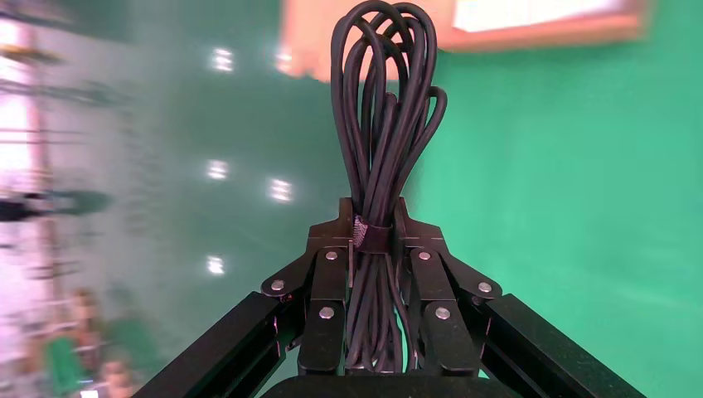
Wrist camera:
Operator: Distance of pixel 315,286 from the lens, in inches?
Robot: 4.1 in
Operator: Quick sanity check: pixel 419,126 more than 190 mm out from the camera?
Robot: no
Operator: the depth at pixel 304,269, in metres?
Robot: 0.117 m
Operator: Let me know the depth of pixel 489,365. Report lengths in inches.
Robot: 4.1 in
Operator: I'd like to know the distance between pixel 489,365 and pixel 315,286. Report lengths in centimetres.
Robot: 5.5 cm
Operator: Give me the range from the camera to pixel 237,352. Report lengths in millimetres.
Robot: 85 mm
